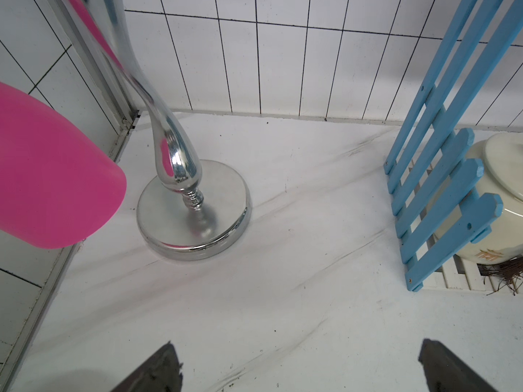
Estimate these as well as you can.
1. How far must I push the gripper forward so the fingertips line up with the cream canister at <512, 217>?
141 mm
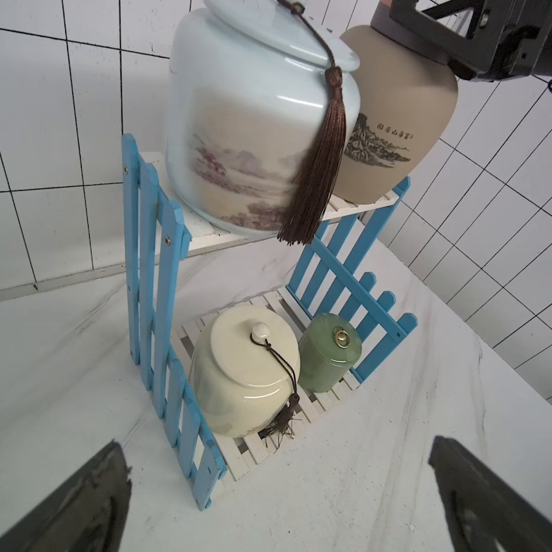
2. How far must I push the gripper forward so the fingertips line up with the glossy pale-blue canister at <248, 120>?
116 mm
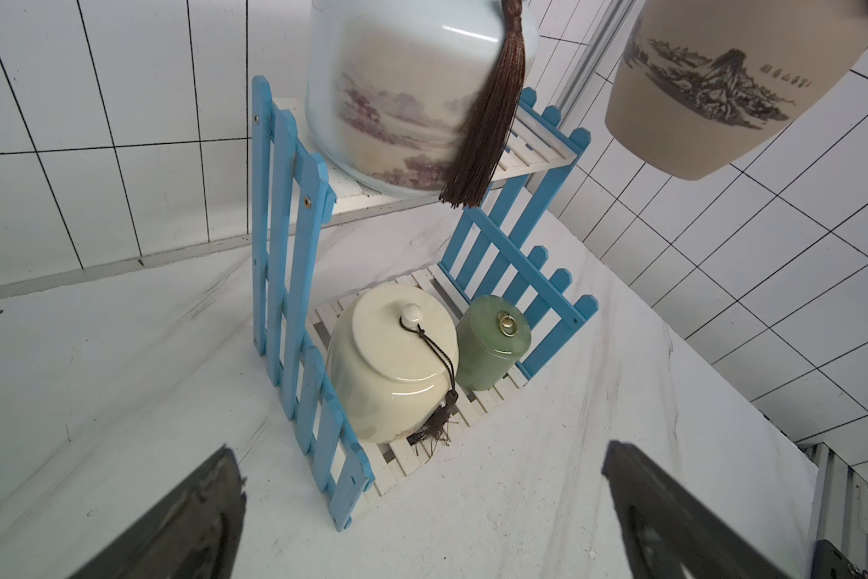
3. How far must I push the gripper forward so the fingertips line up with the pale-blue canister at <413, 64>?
117 mm
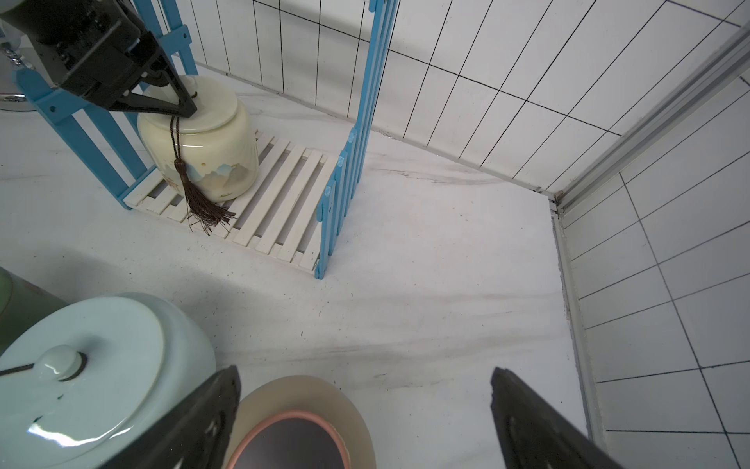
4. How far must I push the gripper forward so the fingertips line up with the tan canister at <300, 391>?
61 mm
